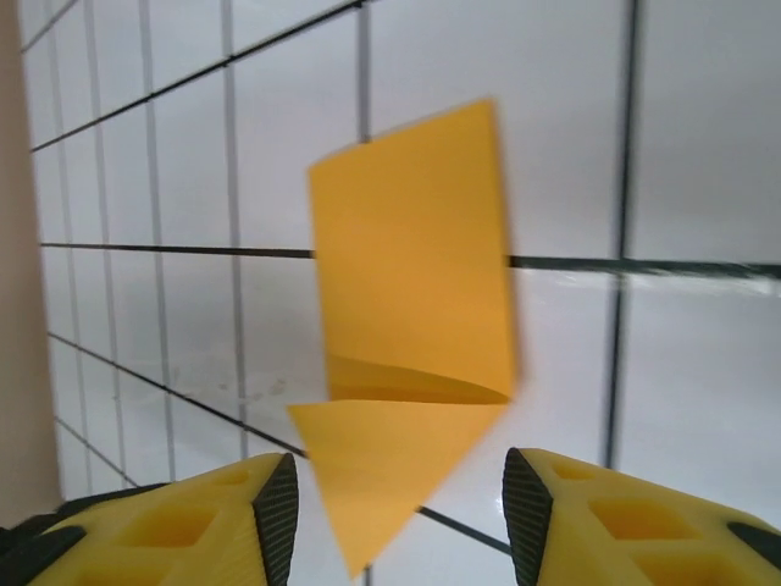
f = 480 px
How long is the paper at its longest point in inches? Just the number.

6.2

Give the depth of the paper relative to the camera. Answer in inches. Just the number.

7.2

